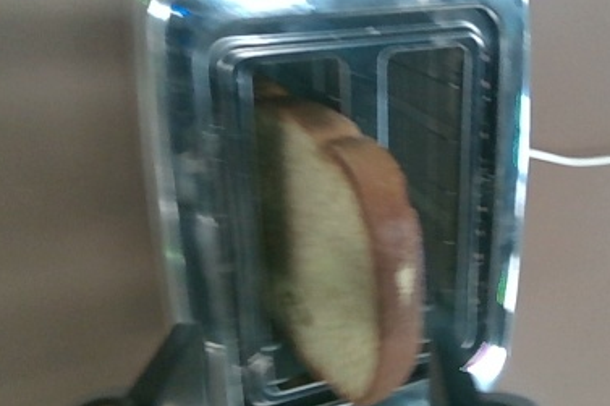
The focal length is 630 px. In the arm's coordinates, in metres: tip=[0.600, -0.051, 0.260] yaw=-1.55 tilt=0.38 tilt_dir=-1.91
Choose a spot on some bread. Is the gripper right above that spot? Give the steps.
Bread: at (332, 248)
Going straight down, the gripper lands at: (252, 233)
Offset right in the picture: about 0.022 m
Offset up in the picture: about 0.004 m
Picture right, in the arm's axes = (cos(yaw), sin(yaw)) = (cos(-1.55), sin(-1.55)) = (0.021, -1.000)
Picture up, in the arm's axes = (-sin(yaw), cos(yaw)) = (1.000, 0.021)
Move = offset right * picture right + offset up * picture up = 0.022 * (0.021, -1.000) + 0.004 * (1.000, 0.021) = (0.004, -0.022) m
Goal = tip + move = (0.600, -0.051) + (0.004, -0.022) = (0.604, -0.073) m
Length of the move = sqrt(0.004^2 + (-0.022)^2) = 0.022 m
Lined up (within 0.02 m)? 0.022 >= 0.02, so no
